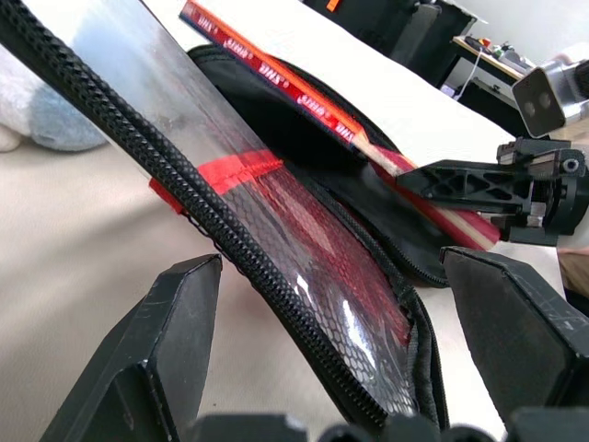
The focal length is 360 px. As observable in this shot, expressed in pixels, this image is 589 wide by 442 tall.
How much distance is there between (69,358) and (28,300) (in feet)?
0.086

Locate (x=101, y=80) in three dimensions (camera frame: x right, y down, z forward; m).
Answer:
(-0.032, -0.024, 0.061)

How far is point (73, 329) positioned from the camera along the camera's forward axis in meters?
0.123

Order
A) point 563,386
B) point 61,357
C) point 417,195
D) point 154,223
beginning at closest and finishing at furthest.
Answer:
point 563,386, point 61,357, point 154,223, point 417,195

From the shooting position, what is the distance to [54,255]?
13.8 centimetres

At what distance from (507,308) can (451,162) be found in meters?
0.167

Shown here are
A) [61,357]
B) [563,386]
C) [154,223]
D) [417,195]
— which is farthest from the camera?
[417,195]

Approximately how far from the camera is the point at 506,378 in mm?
75

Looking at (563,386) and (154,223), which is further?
(154,223)

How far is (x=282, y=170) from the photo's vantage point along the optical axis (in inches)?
6.57

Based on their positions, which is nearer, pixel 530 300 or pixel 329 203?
pixel 530 300

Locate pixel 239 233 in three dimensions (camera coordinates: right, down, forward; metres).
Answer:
(-0.011, 0.002, 0.074)

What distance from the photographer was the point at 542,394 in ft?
0.211

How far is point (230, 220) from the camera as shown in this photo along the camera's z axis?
0.073m

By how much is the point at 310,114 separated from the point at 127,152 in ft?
0.474

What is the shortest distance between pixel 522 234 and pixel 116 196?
0.231 m

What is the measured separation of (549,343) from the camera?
0.063 m

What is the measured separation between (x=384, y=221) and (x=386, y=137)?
102 mm

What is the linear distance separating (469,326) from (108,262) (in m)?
0.131

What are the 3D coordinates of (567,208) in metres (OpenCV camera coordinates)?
(0.157, -0.008, 0.206)

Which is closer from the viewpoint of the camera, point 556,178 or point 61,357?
point 61,357

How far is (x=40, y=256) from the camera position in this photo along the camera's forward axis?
5.35 inches

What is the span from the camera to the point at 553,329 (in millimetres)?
63
